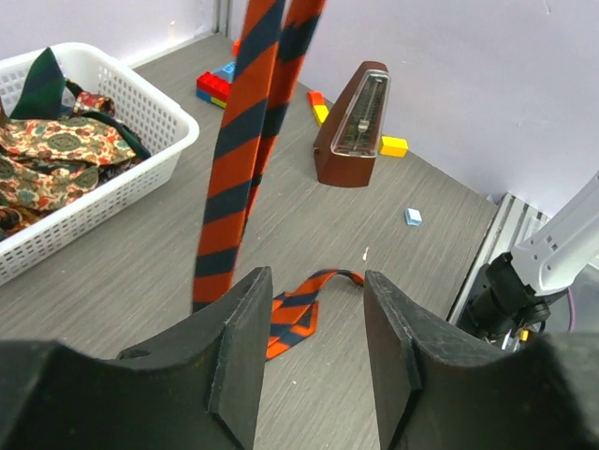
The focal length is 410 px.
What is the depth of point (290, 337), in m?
0.511
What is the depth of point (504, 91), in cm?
69.7
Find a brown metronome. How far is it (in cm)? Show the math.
Location: (348, 136)
Endpoints: (338, 185), (361, 64)
Apparent span = sqrt((361 - 338)^2 + (185 - 64)^2) = 123 px
Real span: about 20.0 cm
Depth = focal length * real span / apparent span = 410 * 20.0 / 123 = 66.7 cm
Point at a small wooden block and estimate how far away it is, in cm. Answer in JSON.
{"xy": [393, 144], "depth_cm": 77.9}
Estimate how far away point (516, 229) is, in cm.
75.2
